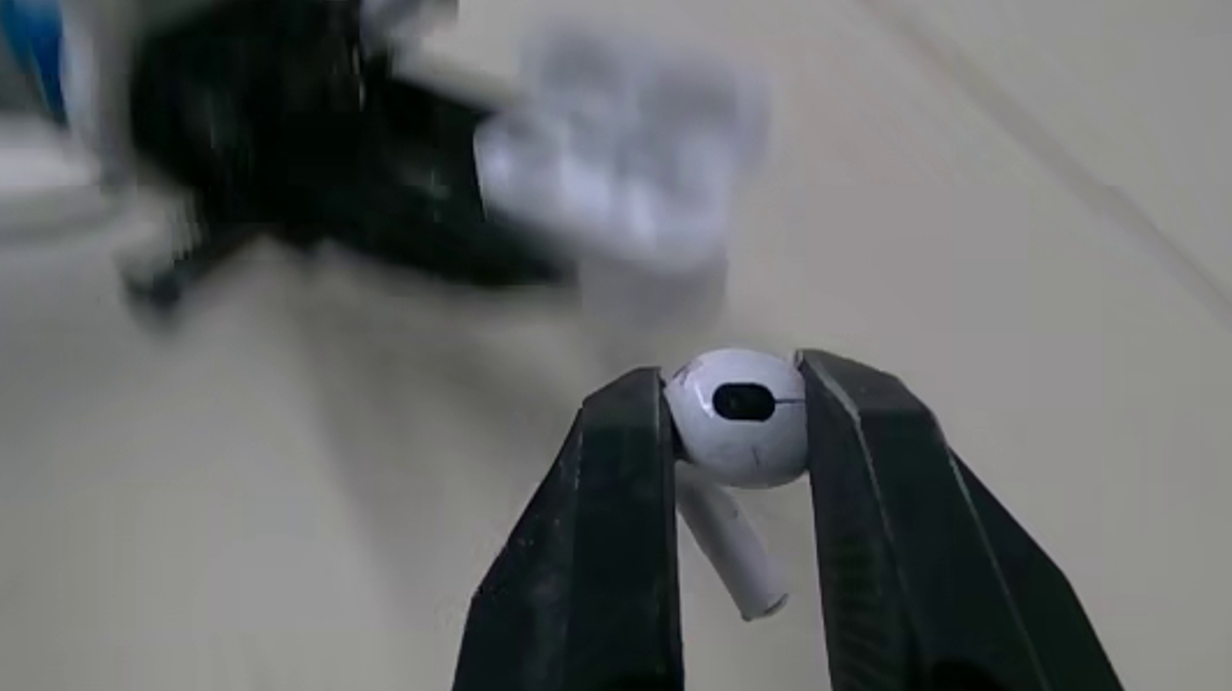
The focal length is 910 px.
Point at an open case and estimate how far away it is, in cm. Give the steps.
Position in the image: (625, 170)
Endpoints: (502, 109), (736, 187)
Size in pixels = sqrt((736 - 502)**2 + (187 - 109)**2) = 247 px
Physical size ~ 5.2 cm
Depth = focal length * physical size / size in pixels = 910 * 5.2 / 247 = 19.2 cm
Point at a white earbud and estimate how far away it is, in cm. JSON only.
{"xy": [732, 406], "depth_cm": 9.6}
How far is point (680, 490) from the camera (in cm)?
9.8
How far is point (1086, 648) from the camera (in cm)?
6.3
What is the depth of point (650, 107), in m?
0.182
